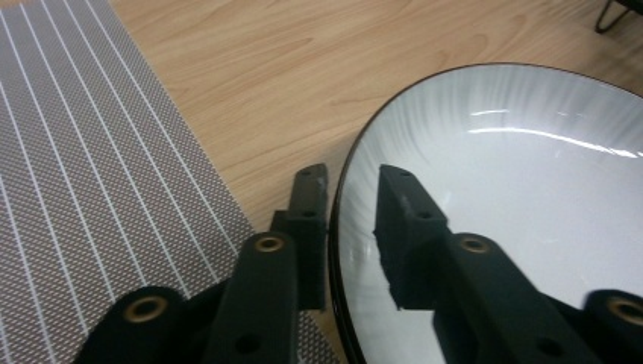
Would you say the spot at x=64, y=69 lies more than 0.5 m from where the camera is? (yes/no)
No.
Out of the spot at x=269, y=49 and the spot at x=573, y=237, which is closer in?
It looks like the spot at x=573, y=237 is nearer.
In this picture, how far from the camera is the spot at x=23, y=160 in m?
Depth: 0.164 m.
